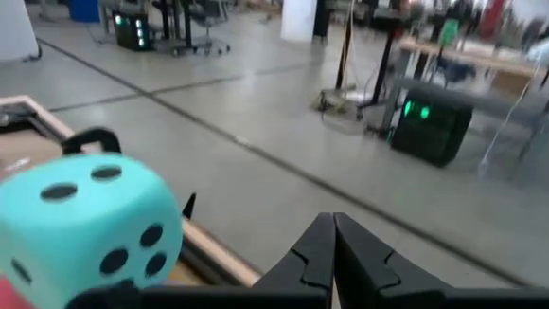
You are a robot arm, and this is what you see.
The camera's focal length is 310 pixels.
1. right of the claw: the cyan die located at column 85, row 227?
No.
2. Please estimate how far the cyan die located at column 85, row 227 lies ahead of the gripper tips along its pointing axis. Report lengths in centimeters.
~4.2 centimeters.
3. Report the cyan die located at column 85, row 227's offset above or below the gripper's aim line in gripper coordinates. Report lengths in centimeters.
Down: 2.8 centimeters.
